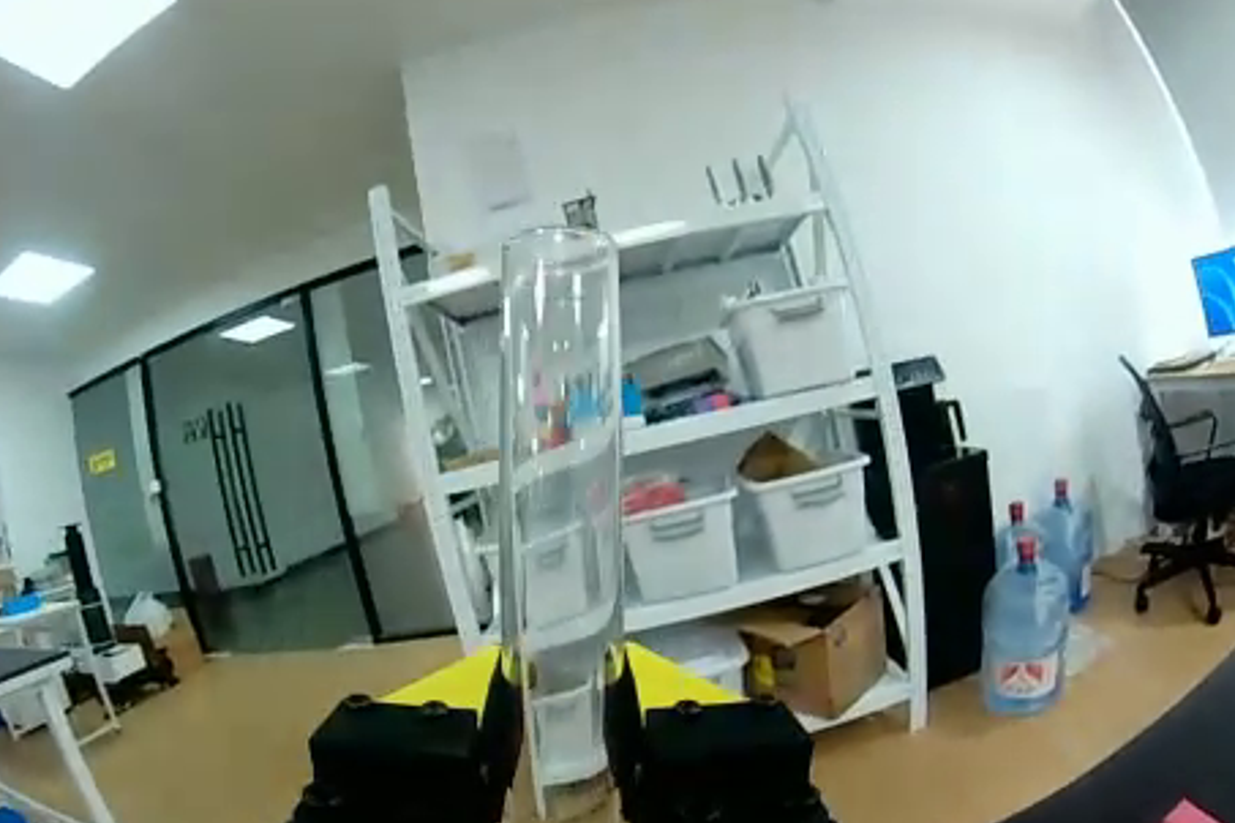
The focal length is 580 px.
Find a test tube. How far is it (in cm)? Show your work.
Position in the image: (560, 412)
Opposite edges: (505, 660), (620, 660)
Span in pixels = 620 - 505 = 115 px
Actual span ≈ 2.0 cm
Distance = focal length · actual span / span in pixels = 580 · 2.0 / 115 = 10.1 cm
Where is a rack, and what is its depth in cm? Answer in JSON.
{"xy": [748, 227], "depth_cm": 137.0}
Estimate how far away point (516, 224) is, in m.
1.810
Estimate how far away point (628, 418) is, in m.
1.350
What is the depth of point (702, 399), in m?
1.339
